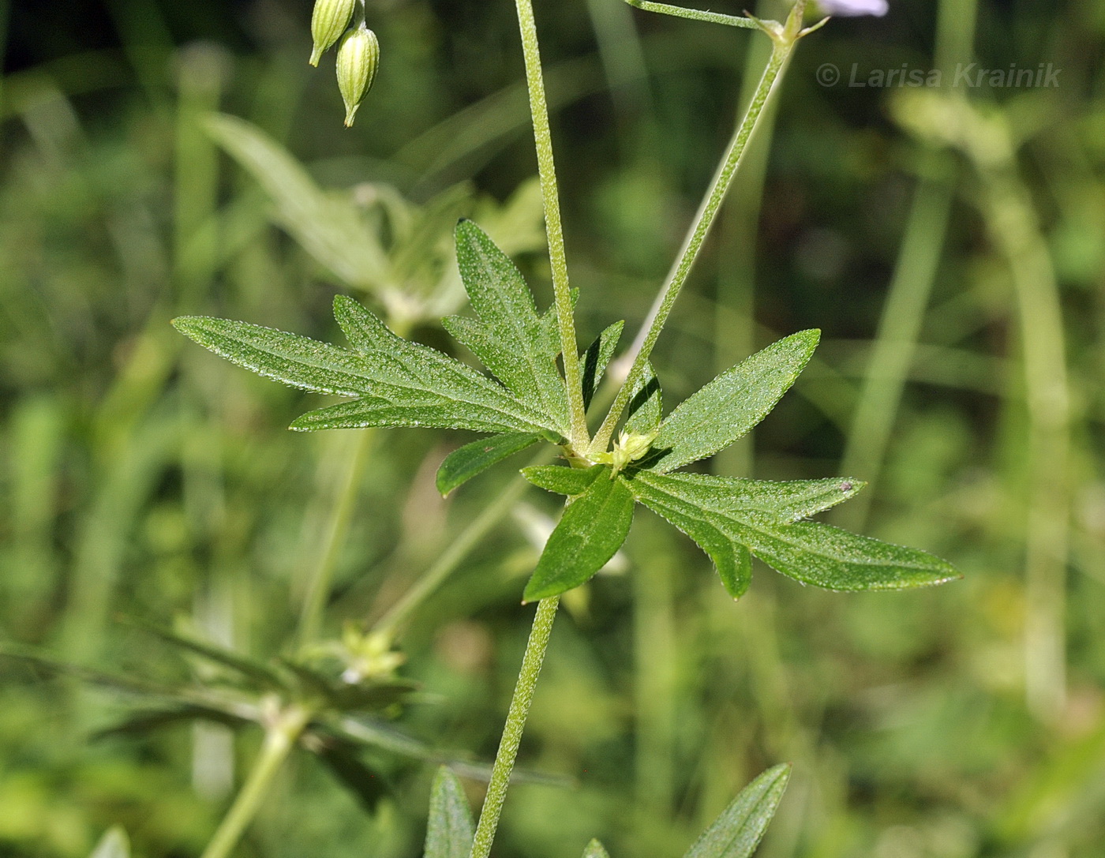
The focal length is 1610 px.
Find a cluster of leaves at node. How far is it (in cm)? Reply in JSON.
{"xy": [544, 414], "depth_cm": 15.0}
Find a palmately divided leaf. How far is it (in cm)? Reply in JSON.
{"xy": [369, 376], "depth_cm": 14.6}
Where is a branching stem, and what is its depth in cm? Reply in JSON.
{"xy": [698, 229], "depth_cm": 13.8}
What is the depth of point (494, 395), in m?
0.149
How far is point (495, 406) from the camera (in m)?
0.149
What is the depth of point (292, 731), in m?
0.192
